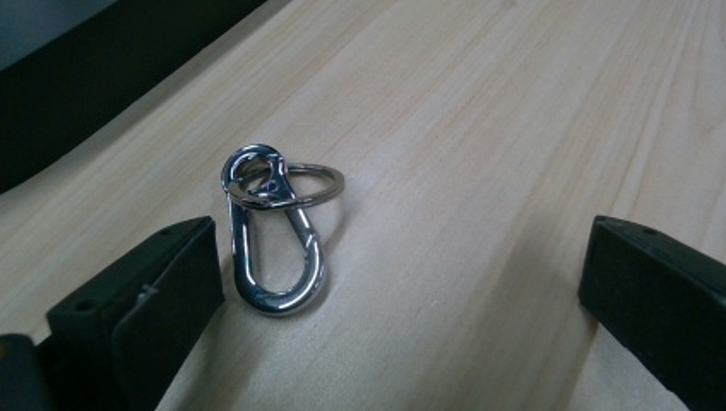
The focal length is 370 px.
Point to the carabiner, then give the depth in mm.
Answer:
(273, 232), 104 mm

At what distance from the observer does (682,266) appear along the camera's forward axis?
0.062 m

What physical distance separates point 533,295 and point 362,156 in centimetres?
6.2

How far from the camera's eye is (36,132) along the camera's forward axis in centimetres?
10.5

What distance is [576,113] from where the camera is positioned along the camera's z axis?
0.410ft

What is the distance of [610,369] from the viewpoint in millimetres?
90

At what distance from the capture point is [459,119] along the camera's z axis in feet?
0.404

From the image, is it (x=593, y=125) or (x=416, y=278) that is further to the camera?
(x=593, y=125)

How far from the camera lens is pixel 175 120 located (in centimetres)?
12.1

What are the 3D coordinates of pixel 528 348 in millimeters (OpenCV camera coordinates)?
(41, 35, 92)

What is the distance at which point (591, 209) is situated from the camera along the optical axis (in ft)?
0.357

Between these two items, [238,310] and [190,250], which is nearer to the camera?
[190,250]

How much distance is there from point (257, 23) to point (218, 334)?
4.50 inches

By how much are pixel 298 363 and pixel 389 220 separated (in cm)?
4.5

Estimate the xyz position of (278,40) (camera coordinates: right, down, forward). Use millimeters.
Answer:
(-32, -62, 138)

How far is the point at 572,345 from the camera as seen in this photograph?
3.63 inches

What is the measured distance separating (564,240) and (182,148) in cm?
11.8

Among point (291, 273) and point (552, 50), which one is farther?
point (552, 50)
